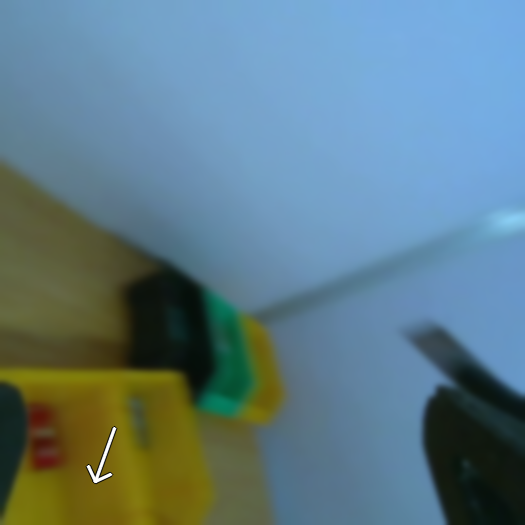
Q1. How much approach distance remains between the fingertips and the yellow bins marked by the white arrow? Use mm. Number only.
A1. 177

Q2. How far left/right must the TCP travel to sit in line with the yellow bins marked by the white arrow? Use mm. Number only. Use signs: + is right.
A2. -114

